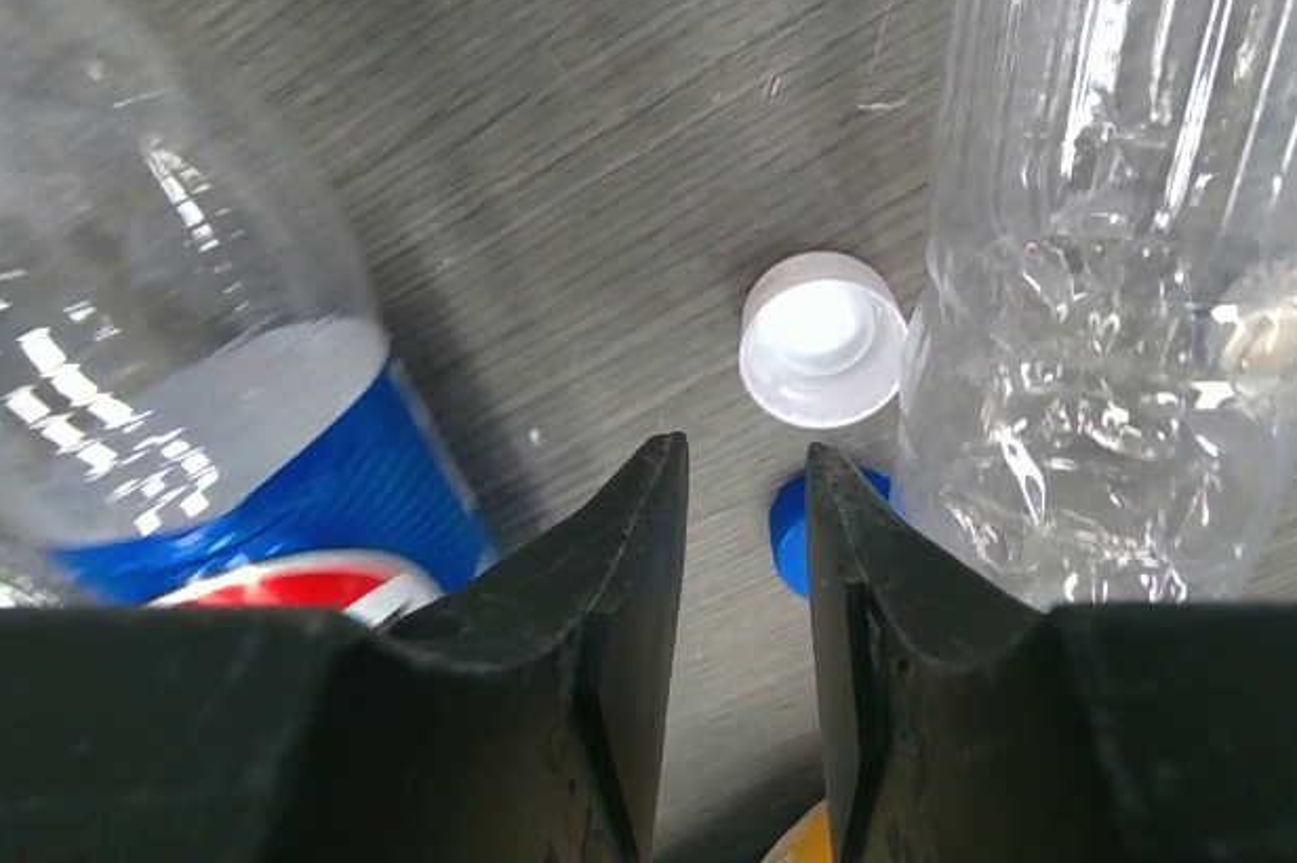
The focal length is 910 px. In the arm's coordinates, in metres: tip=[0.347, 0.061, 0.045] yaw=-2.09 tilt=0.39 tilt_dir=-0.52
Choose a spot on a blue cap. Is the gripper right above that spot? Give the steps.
Blue cap: at (782, 516)
Spot straight below the gripper: (742, 397)
Offset right in the picture ≈ 0.008 m
Offset up in the picture ≈ -0.036 m
Picture right, in the arm's axes = (cos(yaw), sin(yaw)) = (cos(-2.09), sin(-2.09)) = (-0.496, -0.868)
Picture up, in the arm's axes = (-sin(yaw), cos(yaw)) = (0.868, -0.496)
Move = offset right · picture right + offset up · picture up = 0.008 · (-0.496, -0.868) + (-0.036) · (0.868, -0.496) = (-0.035, 0.011) m
Goal = tip + move = (0.347, 0.061) + (-0.035, 0.011) = (0.312, 0.072) m
Distance to move = √((-0.035)² + 0.011²) = 0.037 m
Lined up (within 0.02 m)? 0.037 ≥ 0.02, so no
